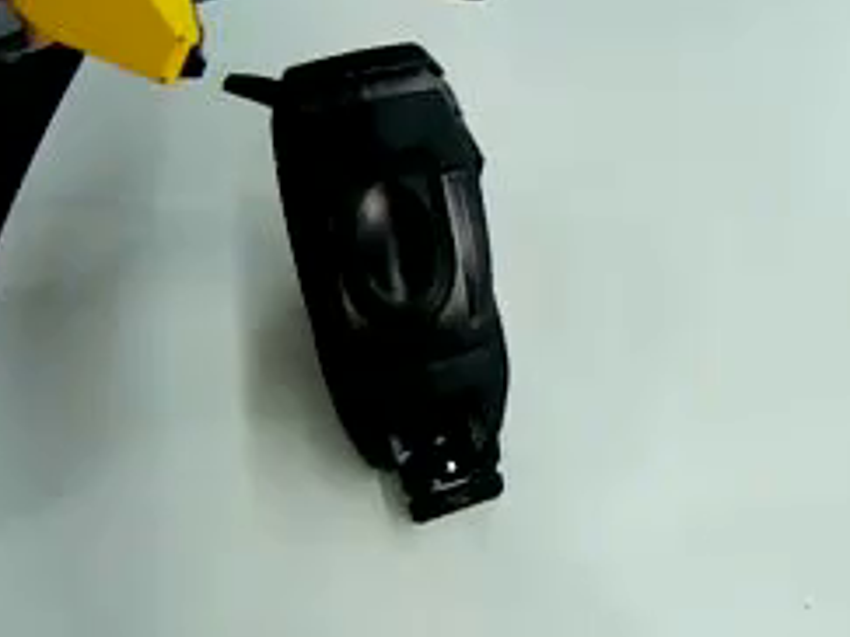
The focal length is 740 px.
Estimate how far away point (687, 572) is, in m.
0.168
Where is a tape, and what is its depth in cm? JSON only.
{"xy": [400, 278], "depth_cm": 16.4}
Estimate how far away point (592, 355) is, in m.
0.215
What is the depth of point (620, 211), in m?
0.262
